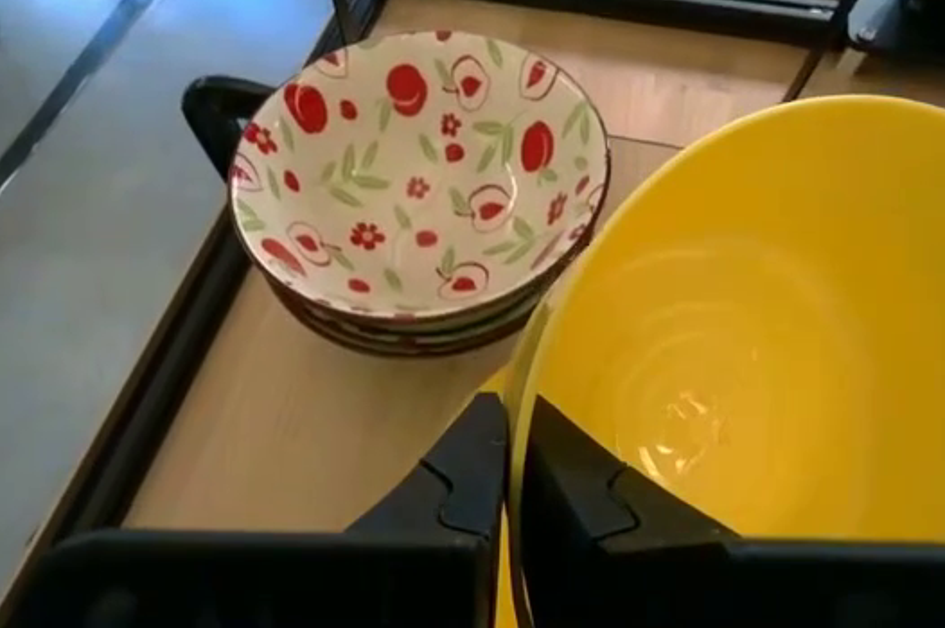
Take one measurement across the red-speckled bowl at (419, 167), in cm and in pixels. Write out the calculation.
True span: about 11.8 cm
Edges: (232, 192), (608, 163)
Span in pixels = sqrt((608 - 232)^2 + (192 - 163)^2) = 377 px
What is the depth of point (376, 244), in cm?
22.4
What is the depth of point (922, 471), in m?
0.134
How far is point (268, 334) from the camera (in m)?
0.287
